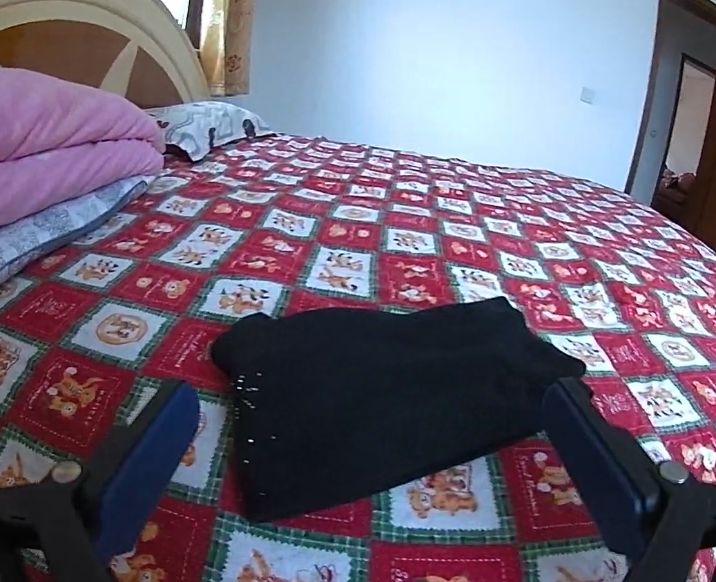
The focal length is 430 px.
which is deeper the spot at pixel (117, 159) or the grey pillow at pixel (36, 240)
The spot at pixel (117, 159).
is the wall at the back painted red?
no, it's a pale white-blue
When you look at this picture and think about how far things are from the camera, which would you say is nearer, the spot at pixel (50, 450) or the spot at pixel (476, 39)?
The spot at pixel (50, 450).
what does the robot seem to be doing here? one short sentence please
it seems to be folding or picking up a piece of black clothing on a bed.
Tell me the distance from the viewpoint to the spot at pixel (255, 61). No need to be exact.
~2091 millimeters.
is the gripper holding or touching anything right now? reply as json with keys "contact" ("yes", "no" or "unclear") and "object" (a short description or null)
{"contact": "unclear", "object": "black folded cloth"}
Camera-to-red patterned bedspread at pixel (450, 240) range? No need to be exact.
~689 millimeters.
